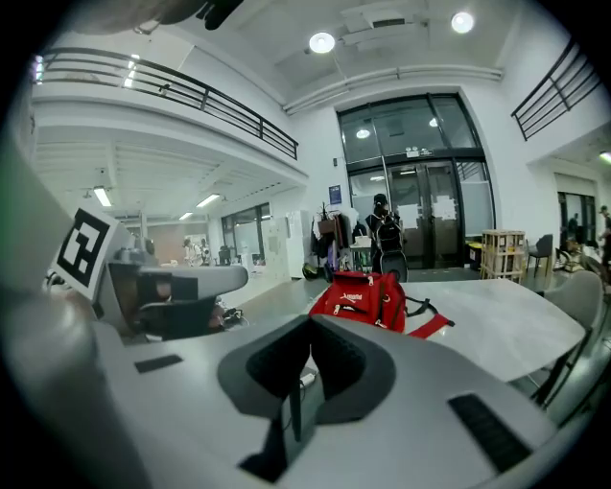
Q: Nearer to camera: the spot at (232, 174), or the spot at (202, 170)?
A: the spot at (202, 170)
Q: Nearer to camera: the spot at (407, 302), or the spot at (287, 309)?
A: the spot at (407, 302)
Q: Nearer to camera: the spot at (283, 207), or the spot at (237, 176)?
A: the spot at (237, 176)
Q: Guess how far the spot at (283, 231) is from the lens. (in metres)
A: About 3.62 m.
